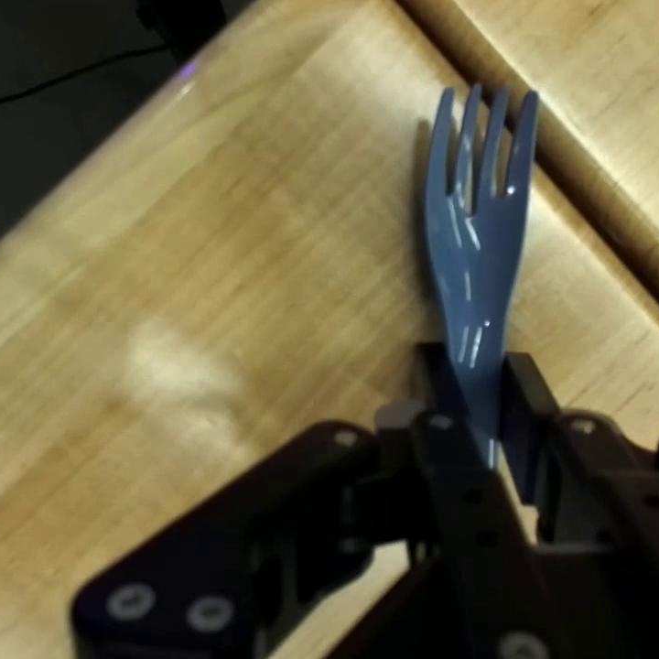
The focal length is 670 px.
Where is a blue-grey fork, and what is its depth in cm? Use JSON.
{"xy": [476, 222], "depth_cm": 16.1}
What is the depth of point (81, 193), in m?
0.166
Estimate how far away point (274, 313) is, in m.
0.170
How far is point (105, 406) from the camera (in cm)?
17.0
